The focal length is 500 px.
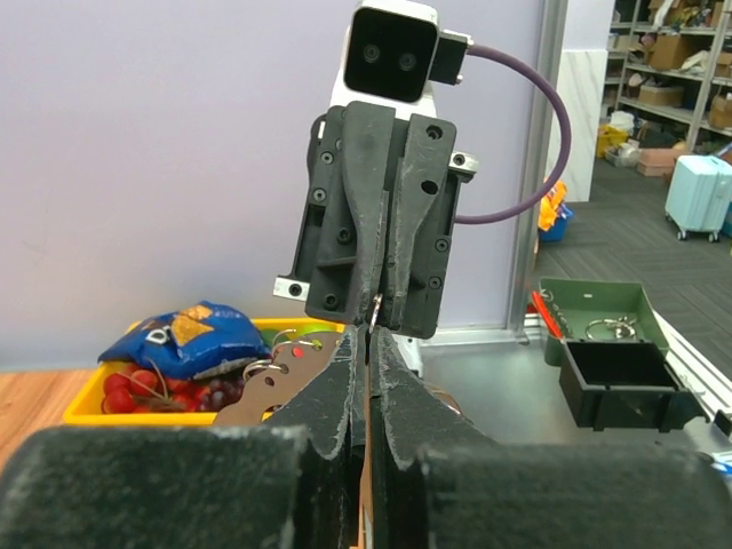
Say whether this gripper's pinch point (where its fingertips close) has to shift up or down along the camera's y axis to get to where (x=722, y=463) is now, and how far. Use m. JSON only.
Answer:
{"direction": "down", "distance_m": 0.229}

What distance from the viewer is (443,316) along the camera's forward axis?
3.026 ft

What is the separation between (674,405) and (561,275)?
7.629 feet

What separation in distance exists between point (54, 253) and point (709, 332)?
103.26 inches

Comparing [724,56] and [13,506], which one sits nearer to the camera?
[13,506]

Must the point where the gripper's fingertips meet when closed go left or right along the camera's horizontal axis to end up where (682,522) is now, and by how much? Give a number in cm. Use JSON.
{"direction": "right", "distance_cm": 2.0}

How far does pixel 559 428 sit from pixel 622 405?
90 mm

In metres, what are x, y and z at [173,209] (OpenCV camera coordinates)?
(-0.315, -0.106, 0.812)

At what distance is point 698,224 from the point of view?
324.8 cm

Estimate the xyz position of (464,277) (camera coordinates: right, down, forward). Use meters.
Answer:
(0.178, 0.005, 0.888)

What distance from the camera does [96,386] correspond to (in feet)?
2.357

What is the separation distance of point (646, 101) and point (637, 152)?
0.950 metres

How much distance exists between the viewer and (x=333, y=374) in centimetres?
10.3

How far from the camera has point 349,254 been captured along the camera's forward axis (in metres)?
0.220

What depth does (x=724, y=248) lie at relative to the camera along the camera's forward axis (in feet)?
10.337

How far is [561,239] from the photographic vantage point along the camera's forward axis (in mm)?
3319

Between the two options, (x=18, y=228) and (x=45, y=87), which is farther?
(x=18, y=228)

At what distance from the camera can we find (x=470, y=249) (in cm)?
86.3

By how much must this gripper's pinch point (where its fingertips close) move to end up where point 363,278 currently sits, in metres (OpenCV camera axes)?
(-0.001, -0.018, 0.012)

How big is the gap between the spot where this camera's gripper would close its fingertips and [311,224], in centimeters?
10.3

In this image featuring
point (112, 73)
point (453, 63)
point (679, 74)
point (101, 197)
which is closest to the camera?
point (453, 63)

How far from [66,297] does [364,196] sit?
2.809 ft

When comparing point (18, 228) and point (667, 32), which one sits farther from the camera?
point (667, 32)

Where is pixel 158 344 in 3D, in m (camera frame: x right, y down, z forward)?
(-0.306, 0.104, 0.730)

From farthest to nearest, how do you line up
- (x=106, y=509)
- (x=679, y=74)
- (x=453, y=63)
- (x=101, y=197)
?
1. (x=679, y=74)
2. (x=101, y=197)
3. (x=453, y=63)
4. (x=106, y=509)

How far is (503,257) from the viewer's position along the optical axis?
87.3 cm

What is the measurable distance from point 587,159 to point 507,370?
11.617ft
